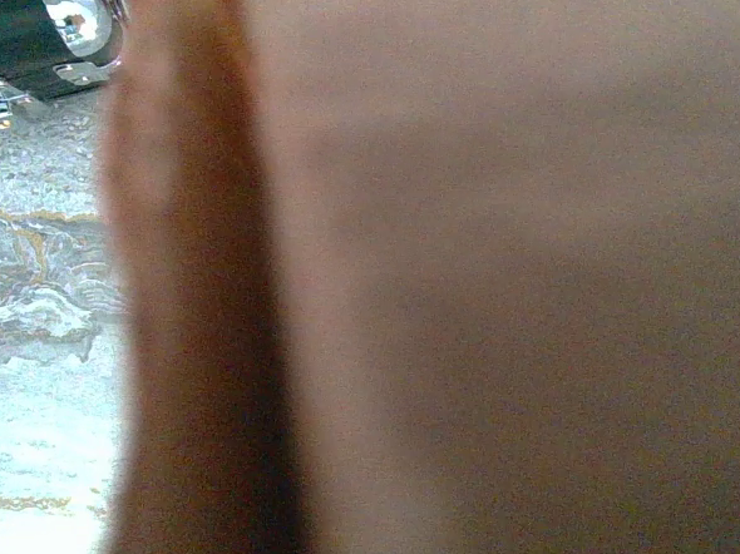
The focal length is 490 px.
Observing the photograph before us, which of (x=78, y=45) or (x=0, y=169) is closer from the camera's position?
(x=78, y=45)

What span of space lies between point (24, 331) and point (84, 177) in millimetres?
74

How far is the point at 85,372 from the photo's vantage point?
0.23 meters

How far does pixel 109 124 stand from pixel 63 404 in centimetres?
12.8

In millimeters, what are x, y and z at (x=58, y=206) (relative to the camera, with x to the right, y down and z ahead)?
(-137, -31, 218)

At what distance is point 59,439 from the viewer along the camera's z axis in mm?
228

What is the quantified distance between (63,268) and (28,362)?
4.5 centimetres

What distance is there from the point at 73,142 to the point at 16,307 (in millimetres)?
77

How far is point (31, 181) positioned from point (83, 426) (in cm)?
11.3

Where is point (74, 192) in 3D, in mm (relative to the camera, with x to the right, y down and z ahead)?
(-130, -37, 219)

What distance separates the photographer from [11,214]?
21.5cm

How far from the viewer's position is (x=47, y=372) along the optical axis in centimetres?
22.4

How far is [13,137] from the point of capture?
0.695 feet

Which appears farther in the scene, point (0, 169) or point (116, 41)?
point (0, 169)

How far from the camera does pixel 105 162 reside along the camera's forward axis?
21.8 centimetres

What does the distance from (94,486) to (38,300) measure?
3.59 inches

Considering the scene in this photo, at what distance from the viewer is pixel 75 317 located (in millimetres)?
224

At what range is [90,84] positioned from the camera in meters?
0.19

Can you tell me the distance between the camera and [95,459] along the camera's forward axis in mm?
232

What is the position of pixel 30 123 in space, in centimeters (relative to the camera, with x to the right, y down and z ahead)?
(-14.5, -6.6, 21.3)

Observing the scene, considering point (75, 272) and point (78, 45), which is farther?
point (75, 272)
